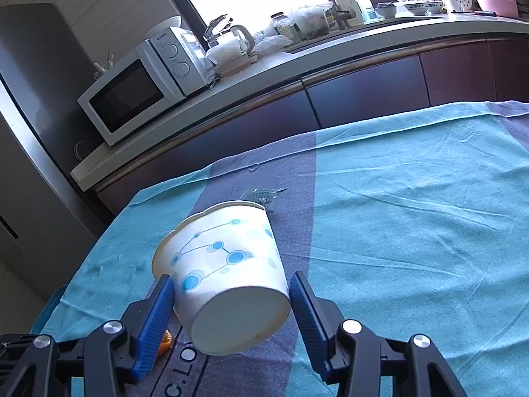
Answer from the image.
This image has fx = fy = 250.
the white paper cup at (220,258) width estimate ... 0.054 m
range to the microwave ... 0.676 m
